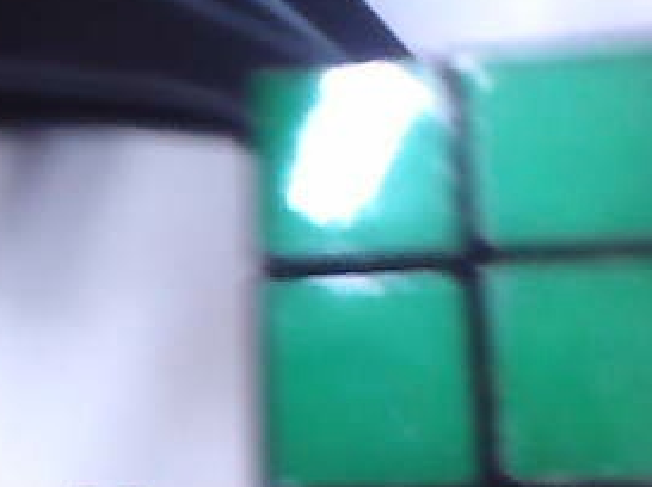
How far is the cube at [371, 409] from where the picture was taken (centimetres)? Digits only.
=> 9.2
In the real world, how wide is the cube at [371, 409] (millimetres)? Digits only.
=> 17
